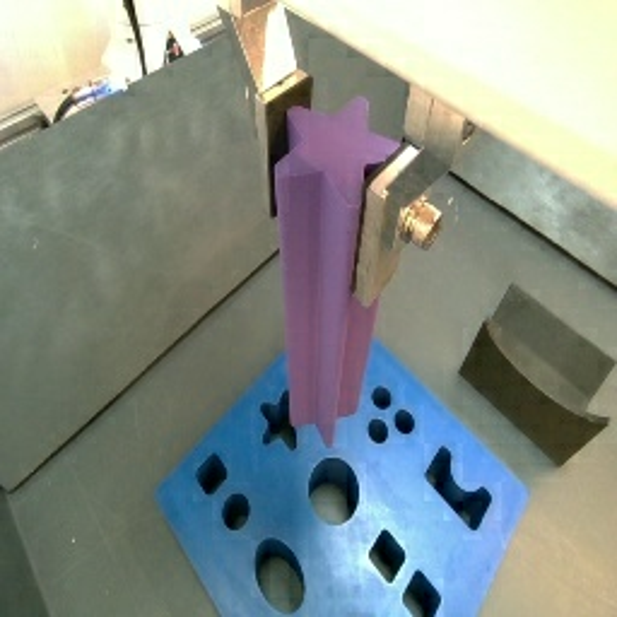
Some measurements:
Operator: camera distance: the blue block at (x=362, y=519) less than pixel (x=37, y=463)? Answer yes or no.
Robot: yes
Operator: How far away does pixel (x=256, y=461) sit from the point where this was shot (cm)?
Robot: Somewhere near 33.9 cm.
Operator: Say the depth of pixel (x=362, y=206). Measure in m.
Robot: Looks like 0.129 m.
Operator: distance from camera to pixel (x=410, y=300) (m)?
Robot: Depth: 0.494 m.
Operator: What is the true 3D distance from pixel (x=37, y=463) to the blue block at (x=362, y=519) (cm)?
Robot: Somewhere around 32.3 cm.
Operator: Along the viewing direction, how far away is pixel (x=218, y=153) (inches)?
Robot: Its depth is about 18.5 in.
